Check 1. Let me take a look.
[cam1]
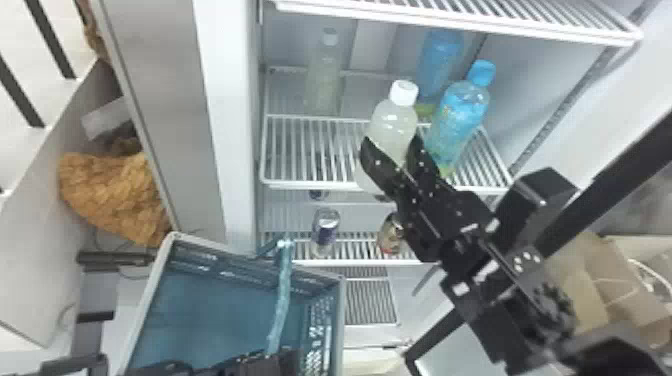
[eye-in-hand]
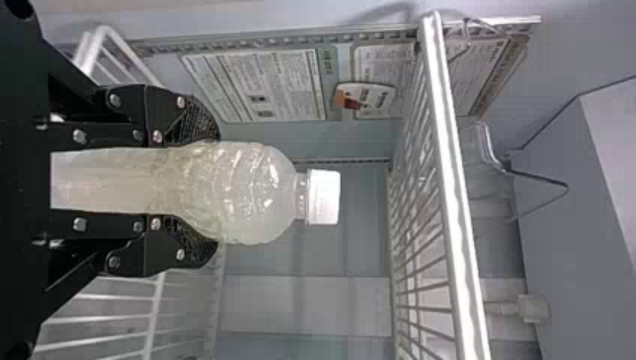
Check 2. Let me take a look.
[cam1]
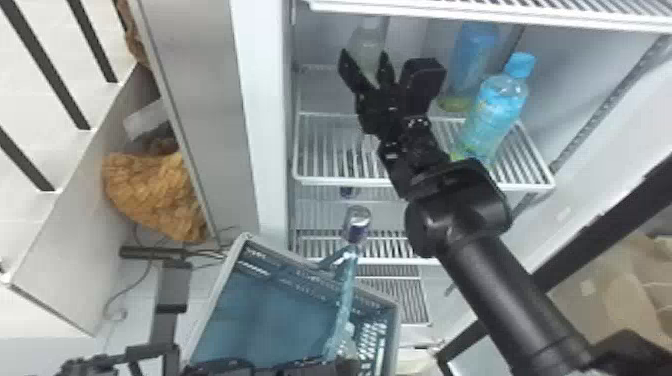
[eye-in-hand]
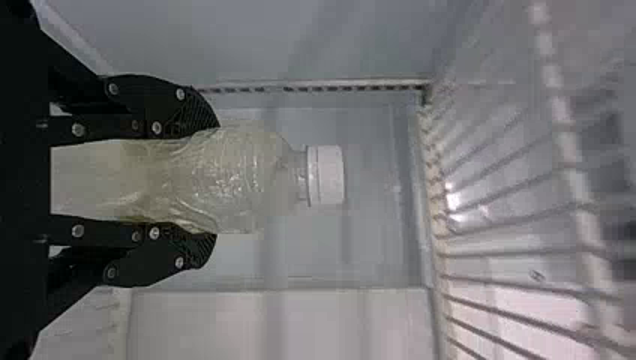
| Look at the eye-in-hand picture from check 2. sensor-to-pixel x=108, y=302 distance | 27.0 centimetres |
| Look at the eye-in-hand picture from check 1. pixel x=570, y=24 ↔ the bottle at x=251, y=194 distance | 31.5 centimetres |
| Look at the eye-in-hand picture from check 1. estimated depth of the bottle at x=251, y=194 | 16.7 centimetres |
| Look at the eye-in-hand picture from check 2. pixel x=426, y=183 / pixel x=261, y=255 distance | 17.1 centimetres |
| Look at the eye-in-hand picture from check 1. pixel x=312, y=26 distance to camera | 29.3 centimetres |
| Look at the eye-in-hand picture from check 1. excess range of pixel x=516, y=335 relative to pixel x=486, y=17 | 17.2 centimetres |
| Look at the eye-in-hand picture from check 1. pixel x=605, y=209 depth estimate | 33.5 centimetres |
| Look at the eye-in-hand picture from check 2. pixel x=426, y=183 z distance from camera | 30.8 centimetres |
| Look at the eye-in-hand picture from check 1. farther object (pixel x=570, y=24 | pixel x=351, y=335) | pixel x=351, y=335 |
